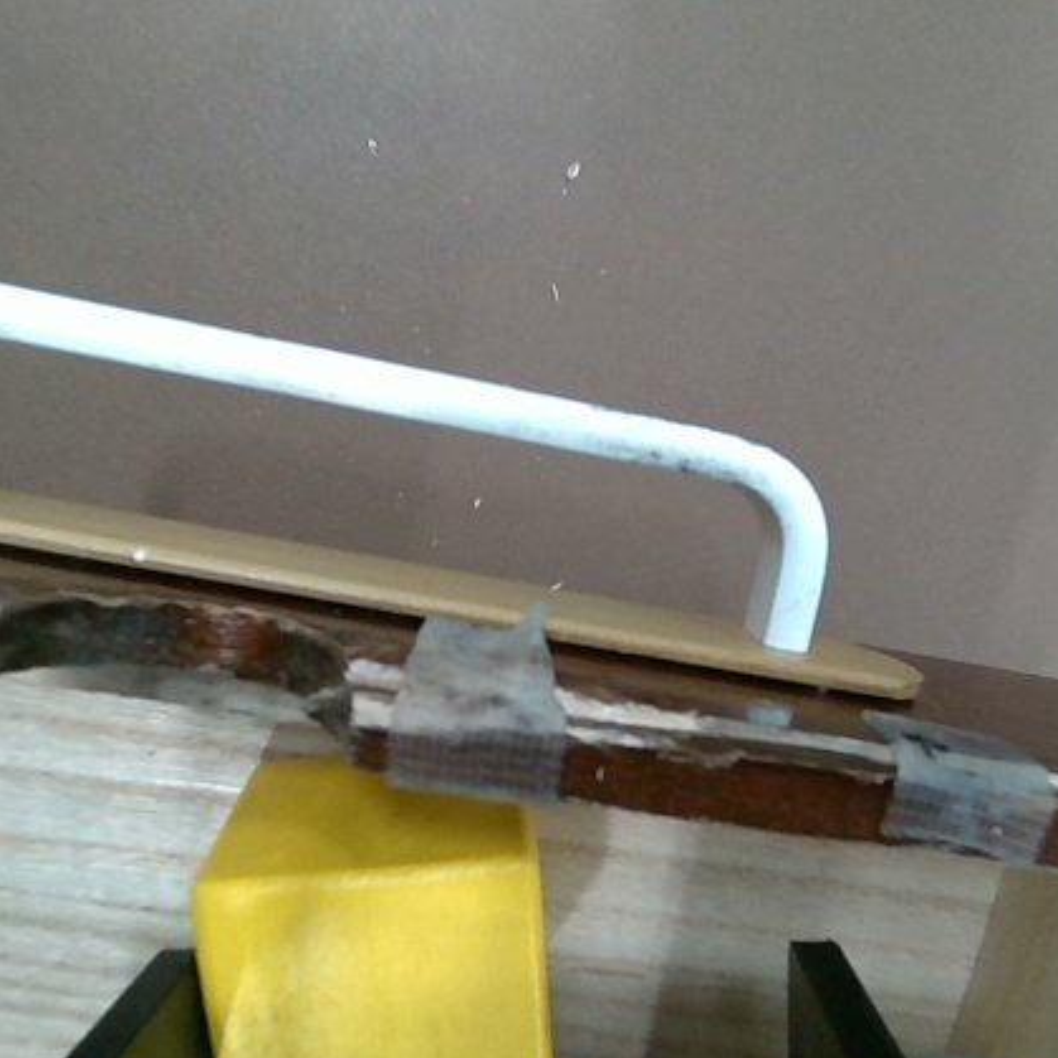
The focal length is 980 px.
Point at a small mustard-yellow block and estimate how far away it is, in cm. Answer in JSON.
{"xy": [387, 973], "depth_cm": 13.4}
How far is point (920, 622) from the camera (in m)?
0.314
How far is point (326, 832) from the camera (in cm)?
14.3
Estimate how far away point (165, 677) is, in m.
0.128
